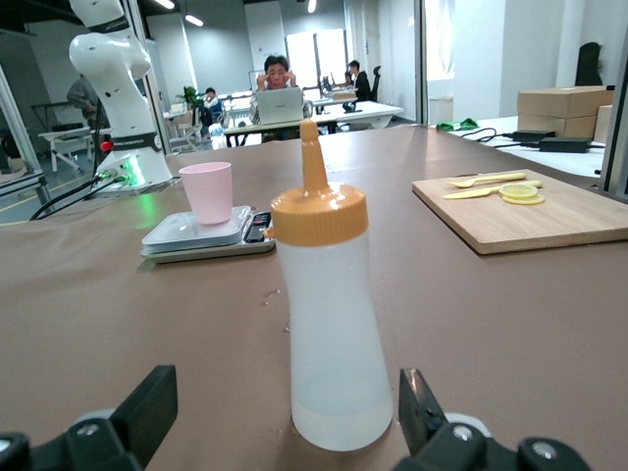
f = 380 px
Point to a bottle. Format: JSON
=> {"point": [329, 325]}
how far between point (392, 352) and point (381, 404)
I need it in meters. Format: JSON
=> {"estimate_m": 0.084}
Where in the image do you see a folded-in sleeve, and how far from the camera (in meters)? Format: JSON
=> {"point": null, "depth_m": null}
